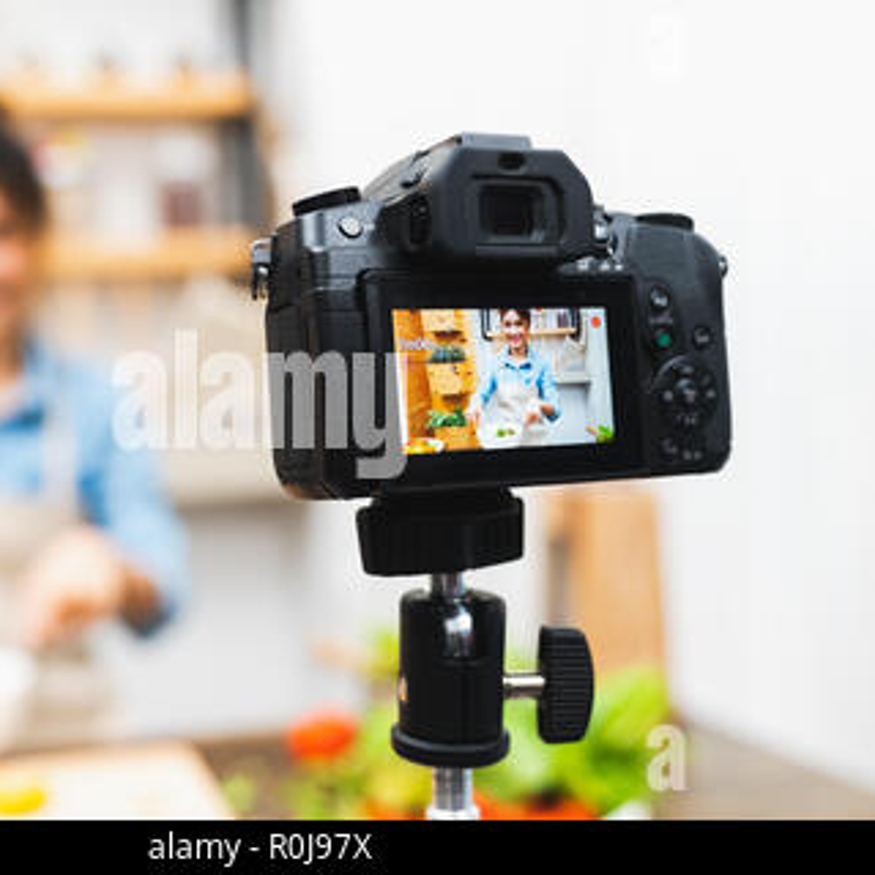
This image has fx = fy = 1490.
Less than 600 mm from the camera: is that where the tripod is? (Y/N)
Y
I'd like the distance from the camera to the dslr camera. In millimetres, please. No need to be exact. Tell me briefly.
472 mm.
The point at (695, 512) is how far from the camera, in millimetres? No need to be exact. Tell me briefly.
About 1024 mm.
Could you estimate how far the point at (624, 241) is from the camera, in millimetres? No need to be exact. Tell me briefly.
Roughly 499 mm.
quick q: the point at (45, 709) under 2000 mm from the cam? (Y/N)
Y
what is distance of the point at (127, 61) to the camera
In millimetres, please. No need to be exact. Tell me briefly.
About 1987 mm from the camera.
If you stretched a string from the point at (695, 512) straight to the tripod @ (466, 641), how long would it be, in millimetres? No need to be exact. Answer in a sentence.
It comes to 573 mm.
